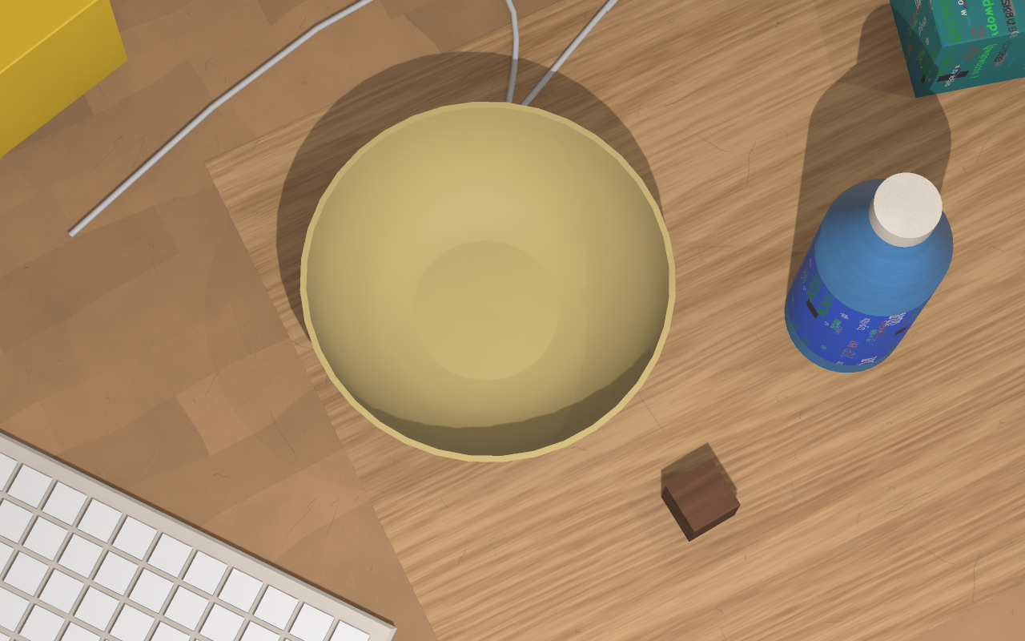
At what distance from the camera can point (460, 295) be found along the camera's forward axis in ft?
4.169

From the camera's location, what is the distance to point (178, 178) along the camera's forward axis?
4.224 ft

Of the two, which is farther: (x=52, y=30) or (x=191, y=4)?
(x=191, y=4)

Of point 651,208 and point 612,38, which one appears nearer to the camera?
point 651,208

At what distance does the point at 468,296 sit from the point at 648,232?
0.098 m

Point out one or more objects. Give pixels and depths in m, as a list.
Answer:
- bowl (488, 281): 1.273 m

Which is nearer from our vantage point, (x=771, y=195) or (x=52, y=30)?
(x=52, y=30)

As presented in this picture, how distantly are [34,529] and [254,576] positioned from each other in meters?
0.108

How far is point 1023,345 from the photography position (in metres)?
1.277

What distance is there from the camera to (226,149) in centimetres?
129.2

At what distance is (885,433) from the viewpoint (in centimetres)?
126.3

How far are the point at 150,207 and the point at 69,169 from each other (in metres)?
0.046

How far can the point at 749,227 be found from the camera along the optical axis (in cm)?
128.9

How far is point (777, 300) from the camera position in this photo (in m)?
1.280

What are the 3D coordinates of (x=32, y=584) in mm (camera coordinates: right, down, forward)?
(-228, 126, 1213)

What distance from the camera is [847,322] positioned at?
1.190 meters

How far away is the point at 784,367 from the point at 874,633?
139 millimetres

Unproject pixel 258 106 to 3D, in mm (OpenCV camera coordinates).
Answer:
(-130, -109, 1299)
